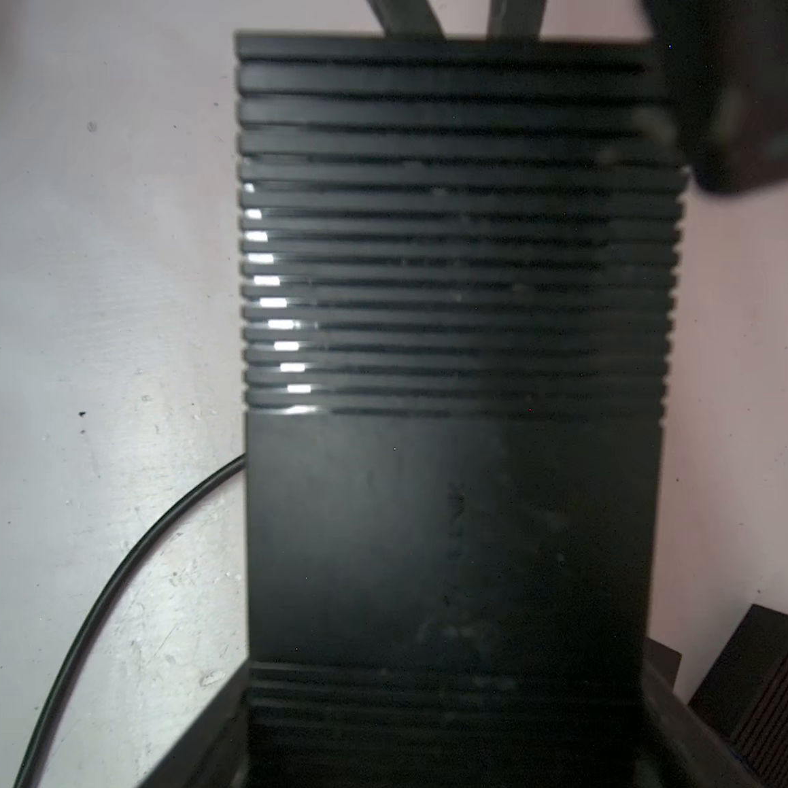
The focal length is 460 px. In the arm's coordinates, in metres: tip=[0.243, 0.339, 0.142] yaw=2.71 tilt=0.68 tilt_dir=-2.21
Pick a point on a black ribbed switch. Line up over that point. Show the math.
Black ribbed switch: at (449, 296)
Where the gripper would land: (428, 666)
Error right in the image ≈ -0.004 m
Error up in the image ≈ 0.060 m
Image right, in the arm's axes = (cos(yaw), sin(yaw)) = (cos(2.71), sin(2.71)) = (-0.908, 0.418)
Image up, in the arm's axes = (-sin(yaw), cos(yaw)) = (-0.418, -0.908)
Move = error right × image right + error up × image up = -0.004 × (-0.908, 0.418) + 0.060 × (-0.418, -0.908) = (-0.021, -0.056) m
New position = tip + move = (0.243, 0.339) + (-0.021, -0.056) = (0.222, 0.283) m
Length of the move = √((-0.021)² + (-0.056)²) = 0.060 m
Lined up before the move (within 0.02 m)? 0.060 ≥ 0.02, so no
